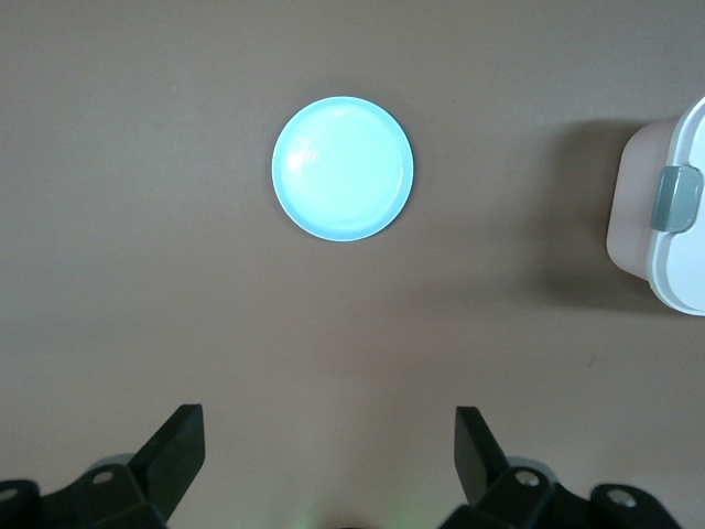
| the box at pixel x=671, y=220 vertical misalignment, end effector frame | 88 mm up |
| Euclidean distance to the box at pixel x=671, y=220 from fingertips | 435 mm |
